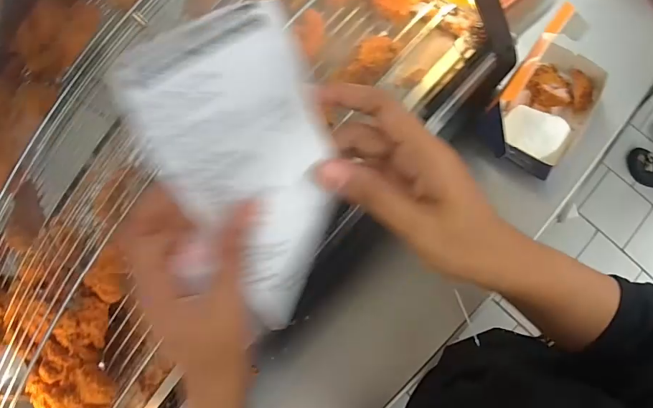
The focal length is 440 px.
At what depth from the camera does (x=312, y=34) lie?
54.4 cm

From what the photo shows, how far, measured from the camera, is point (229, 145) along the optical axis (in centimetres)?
20.7

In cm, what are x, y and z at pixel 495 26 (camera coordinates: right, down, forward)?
(19.6, -21.8, 47.5)

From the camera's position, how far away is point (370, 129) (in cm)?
24.6

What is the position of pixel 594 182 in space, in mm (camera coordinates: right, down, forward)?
(874, -84, 1263)

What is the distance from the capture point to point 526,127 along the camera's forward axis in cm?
54.0

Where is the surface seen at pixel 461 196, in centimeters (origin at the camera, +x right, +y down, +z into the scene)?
(7.2, -0.4, 22.9)

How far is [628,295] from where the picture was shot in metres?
0.270

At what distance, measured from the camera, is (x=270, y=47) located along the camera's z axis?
18.6 cm

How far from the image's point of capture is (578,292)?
247 mm

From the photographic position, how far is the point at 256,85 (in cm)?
19.1

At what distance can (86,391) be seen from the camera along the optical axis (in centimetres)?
47.8
